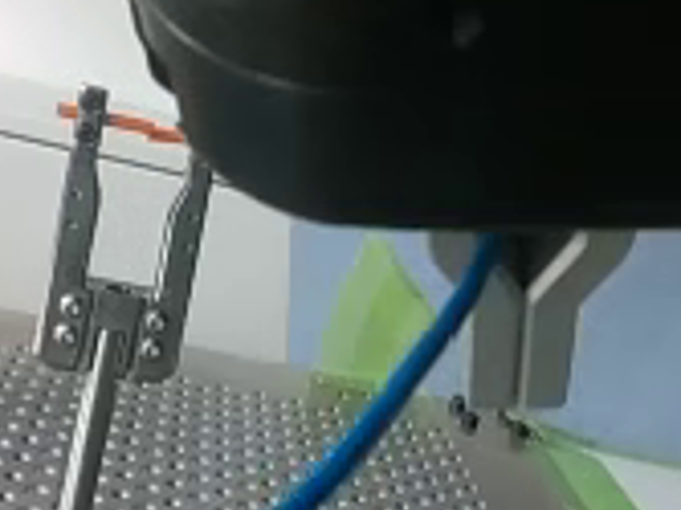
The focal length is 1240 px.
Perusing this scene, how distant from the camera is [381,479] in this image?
56.8 cm

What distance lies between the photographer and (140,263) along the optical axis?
1148mm

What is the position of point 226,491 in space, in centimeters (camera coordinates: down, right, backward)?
(9.8, -4.7, -51.1)

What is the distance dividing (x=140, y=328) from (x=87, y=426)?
1.05 inches

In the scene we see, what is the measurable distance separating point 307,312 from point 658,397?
28.1 centimetres

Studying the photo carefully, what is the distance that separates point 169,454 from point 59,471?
0.059 metres

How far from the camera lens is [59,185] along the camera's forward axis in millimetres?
1138

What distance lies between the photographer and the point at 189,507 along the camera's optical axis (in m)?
0.485

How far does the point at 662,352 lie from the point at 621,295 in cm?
7.4

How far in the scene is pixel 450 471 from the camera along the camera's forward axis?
1.965 feet

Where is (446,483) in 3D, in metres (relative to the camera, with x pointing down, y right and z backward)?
(0.108, 0.050, -0.580)

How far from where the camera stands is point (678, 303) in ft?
3.304

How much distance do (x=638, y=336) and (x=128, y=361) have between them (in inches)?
29.04

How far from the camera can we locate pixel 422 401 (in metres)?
0.708

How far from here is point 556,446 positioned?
0.683 metres

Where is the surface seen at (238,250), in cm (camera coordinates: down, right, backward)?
(-0.3, -9.4, -115.6)

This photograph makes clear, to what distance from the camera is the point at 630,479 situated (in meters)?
0.663
